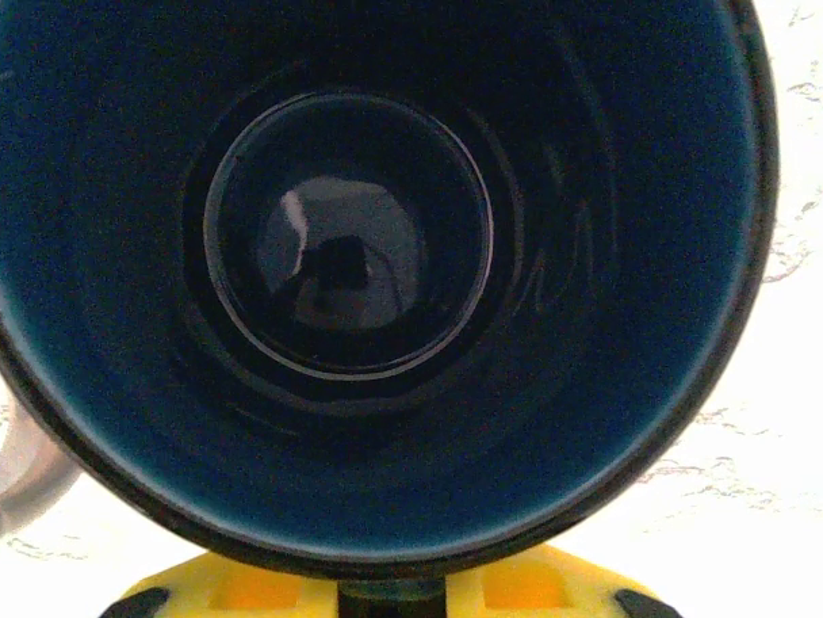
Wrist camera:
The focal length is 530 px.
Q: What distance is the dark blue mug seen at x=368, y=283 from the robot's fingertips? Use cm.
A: 6.6
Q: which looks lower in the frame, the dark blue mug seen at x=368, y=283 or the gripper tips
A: the gripper tips
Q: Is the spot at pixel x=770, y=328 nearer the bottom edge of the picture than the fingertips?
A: no
